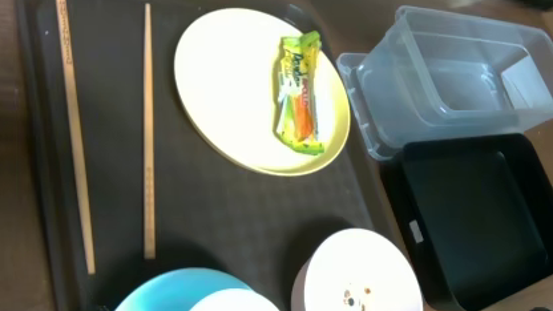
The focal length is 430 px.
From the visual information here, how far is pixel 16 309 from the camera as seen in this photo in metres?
0.280

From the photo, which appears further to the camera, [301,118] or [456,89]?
[456,89]

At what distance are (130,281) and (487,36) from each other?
52.6 cm

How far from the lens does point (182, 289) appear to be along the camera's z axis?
0.276 metres

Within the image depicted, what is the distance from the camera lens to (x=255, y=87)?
0.439 m

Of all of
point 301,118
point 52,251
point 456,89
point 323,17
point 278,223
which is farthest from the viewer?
point 456,89

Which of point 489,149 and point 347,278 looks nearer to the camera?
point 347,278

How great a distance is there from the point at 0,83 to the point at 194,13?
186 mm

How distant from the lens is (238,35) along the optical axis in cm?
45.4

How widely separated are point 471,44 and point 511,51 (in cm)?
10.1

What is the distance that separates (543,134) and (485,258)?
31.1cm

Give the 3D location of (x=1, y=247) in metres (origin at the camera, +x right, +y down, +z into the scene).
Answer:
(-0.177, 0.060, 0.291)

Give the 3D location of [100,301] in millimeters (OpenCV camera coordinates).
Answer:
(-120, 100, 300)

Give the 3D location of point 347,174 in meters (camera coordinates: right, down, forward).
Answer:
(0.075, 0.020, 0.450)

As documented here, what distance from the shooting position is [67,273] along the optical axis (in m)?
0.300

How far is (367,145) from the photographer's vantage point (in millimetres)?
475

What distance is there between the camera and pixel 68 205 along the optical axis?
318mm

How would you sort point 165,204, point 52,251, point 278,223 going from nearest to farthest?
point 52,251
point 165,204
point 278,223

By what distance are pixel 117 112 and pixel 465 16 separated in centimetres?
40.4

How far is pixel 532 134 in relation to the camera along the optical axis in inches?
26.27

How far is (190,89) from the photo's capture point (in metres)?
0.400

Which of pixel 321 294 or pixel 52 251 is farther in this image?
pixel 321 294

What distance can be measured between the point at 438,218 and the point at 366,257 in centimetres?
13.6
